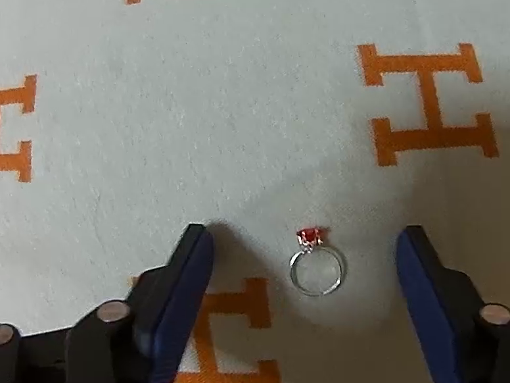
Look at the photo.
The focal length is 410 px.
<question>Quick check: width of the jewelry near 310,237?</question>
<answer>around 2 cm</answer>
